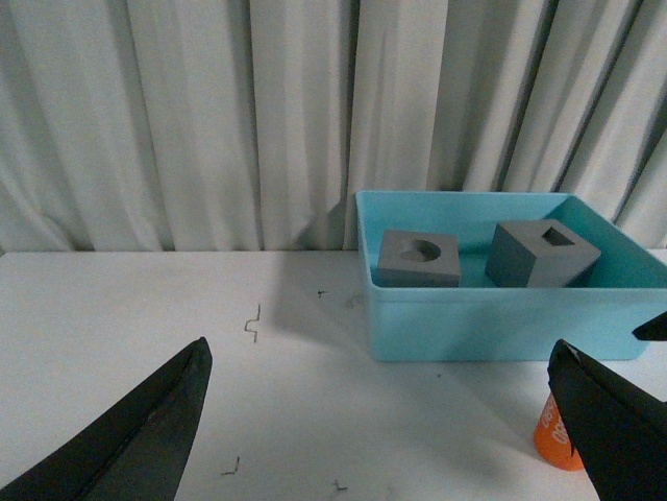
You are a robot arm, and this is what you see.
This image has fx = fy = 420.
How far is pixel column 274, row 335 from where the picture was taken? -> In this image, the depth of pixel column 274, row 335 is roughly 47.9cm.
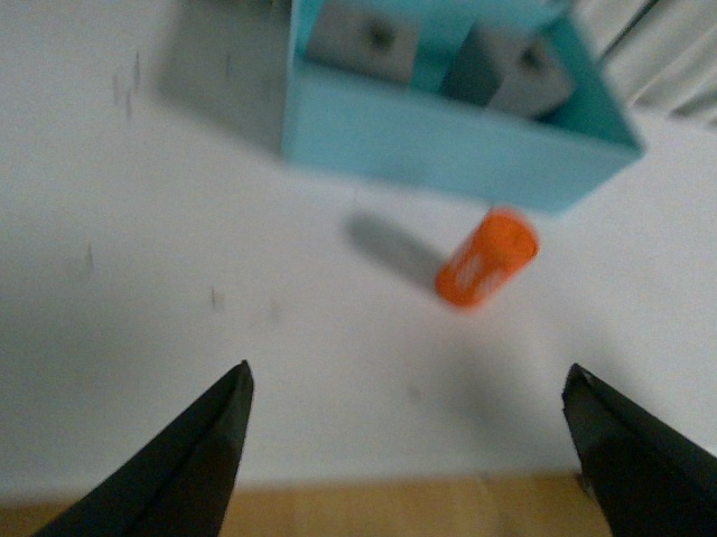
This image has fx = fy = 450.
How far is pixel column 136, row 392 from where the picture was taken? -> In this image, the depth of pixel column 136, row 392 is roughly 26.8cm.
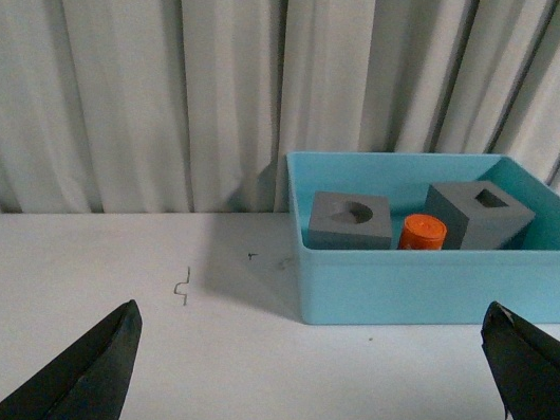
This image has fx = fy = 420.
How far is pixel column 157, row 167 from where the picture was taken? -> In this image, the depth of pixel column 157, row 167 is roughly 58.8cm.
